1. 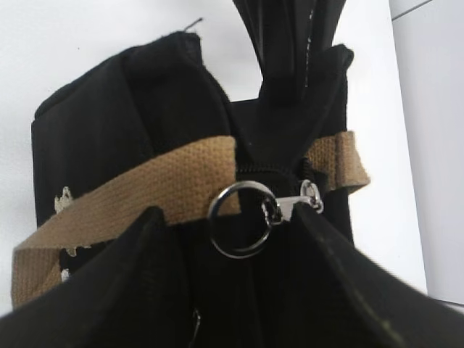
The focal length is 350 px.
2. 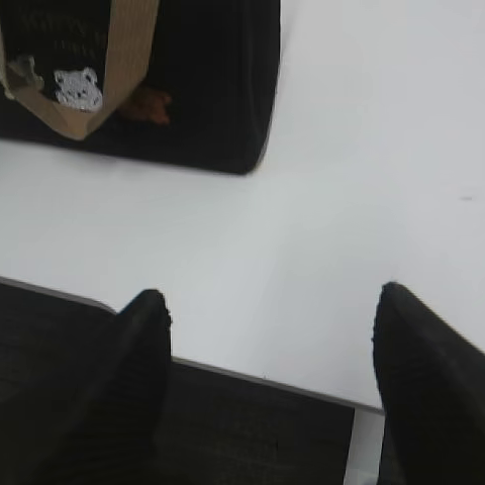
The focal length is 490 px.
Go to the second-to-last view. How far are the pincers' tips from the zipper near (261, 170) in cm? approximately 2.5 centimetres
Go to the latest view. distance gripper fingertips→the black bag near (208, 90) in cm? approximately 24.9 centimetres
